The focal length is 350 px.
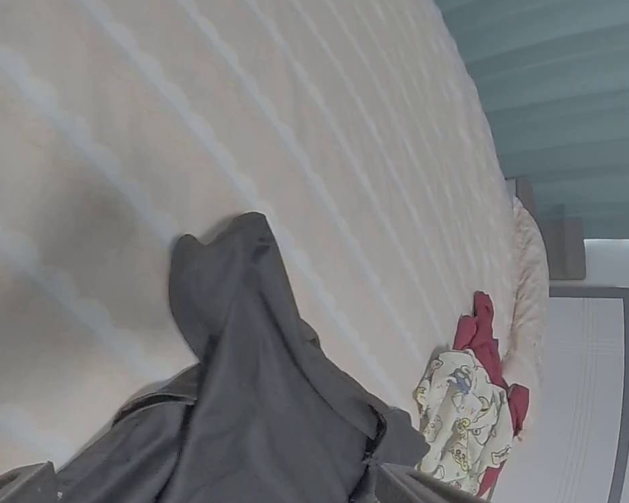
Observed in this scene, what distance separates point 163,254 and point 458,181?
0.663 m

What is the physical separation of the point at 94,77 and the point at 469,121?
2.969 feet

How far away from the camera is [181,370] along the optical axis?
216 mm

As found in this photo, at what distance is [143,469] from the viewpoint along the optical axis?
179 mm

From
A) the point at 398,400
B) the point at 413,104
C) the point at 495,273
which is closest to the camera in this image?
the point at 398,400

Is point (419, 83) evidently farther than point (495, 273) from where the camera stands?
No

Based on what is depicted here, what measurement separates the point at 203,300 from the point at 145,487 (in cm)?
13.4

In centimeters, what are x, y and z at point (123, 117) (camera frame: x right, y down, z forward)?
(-11.8, -9.1, 20.0)

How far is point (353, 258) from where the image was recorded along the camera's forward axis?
1.279 ft

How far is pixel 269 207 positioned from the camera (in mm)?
295

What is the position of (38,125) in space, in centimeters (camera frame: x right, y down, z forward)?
(-15.1, -7.9, 15.6)

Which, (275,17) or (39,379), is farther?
(275,17)

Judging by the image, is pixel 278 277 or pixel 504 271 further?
pixel 504 271

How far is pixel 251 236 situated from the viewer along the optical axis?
24.7 cm

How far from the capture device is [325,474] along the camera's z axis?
1.090 feet

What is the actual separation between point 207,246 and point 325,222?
0.159 m

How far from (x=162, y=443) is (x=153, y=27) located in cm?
30.1

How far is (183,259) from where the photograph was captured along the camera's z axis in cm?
21.2

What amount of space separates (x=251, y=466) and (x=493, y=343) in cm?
63.5

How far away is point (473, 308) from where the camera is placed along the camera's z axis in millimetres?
757

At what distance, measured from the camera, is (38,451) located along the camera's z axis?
0.134m

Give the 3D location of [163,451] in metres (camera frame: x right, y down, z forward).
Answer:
(-0.094, 0.132, 0.191)

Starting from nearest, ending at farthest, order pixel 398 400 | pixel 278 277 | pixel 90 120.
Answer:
pixel 90 120 → pixel 278 277 → pixel 398 400
